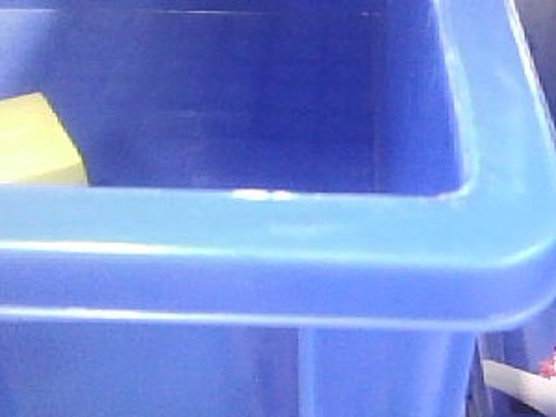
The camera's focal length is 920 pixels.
The range offset of the surface at (115, 152) beyond the surface at (141, 241) is 329 millimeters.
Seen from the camera, the surface at (56, 351) lies at a depth of 170 millimeters.
The z-distance from the camera to the surface at (252, 369) is 171 millimeters.
From the viewpoint of this photo, the surface at (230, 134) is 481 millimeters away.
From where the picture was taken, the surface at (214, 36) is about 569 millimeters away.
The estimated distance from the surface at (252, 369) to the surface at (214, 36) is 422 millimeters.
The distance between the lens and the surface at (195, 141) is 476 millimeters.
